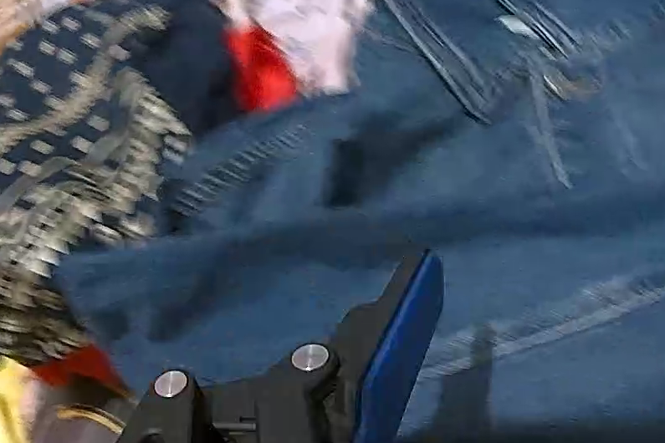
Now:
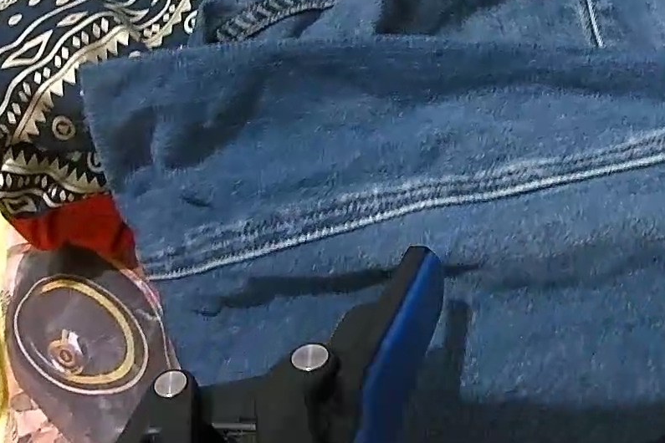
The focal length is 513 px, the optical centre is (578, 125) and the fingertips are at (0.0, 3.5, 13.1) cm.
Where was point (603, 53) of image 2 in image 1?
[560, 192]
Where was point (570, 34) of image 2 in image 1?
[527, 163]
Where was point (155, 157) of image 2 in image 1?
[138, 331]
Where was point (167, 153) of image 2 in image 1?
[148, 329]
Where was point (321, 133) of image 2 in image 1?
[287, 306]
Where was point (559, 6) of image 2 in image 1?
[515, 129]
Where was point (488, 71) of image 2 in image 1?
[441, 233]
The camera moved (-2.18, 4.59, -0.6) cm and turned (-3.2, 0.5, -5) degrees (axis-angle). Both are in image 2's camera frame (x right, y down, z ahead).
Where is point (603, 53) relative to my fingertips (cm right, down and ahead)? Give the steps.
Same point in image 1: (560, 192)
Lens distortion: small
Without the rotation = (560, 192) rotated by (3.2, -0.5, 5) degrees = (551, 161)
Parallax in y = 161 - 53 = 108 px
Pixels from centre = 161 - 125 = 36 px
Depth = (focal length * move down - pixels from centre * move ahead) / parallax = (513 * 4.59 - 36 * (-0.6)) / 108 = (2354.67 - (-21.6)) / 108 = 2376.27 / 108 = 22.0 cm
Right of the camera = (x - centre x) * depth / focal length = (603 - 578) * 22.0 / 513 = 1.1 cm
Down from the camera = (y - centre y) * depth / focal length = (53 - 125) * 22.0 / 513 = -3.1 cm
From the fingertips = (right, down, depth) - fingertips = (1.1, -3.1, 22.0) - (0.0, 3.5, 13.1) = (1.1, -6.6, 8.9) cm
Between the fingers? no
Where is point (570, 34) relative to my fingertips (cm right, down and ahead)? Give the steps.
Same point in image 1: (527, 163)
Lens distortion: small
Without the rotation = (527, 163) rotated by (3.2, -0.5, 5) degrees = (521, 130)
Parallax in y = 130 - 34 = 96 px
Pixels from centre = 130 - 125 = 5 px
Depth = (focal length * move down - pixels from centre * move ahead) / parallax = (513 * 4.59 - 5 * (-0.6)) / 96 = (2354.67 - (-3)) / 96 = 2357.67 / 96 = 24.6 cm
Right of the camera = (x - centre x) * depth / focal length = (570 - 578) * 24.6 / 513 = -0.4 cm
Down from the camera = (y - centre y) * depth / focal length = (34 - 125) * 24.6 / 513 = -4.4 cm
From the fingertips = (right, down, depth) - fingertips = (-0.4, -4.4, 24.6) - (0.0, 3.5, 13.1) = (-0.4, -7.9, 11.5) cm
Between the fingers? no
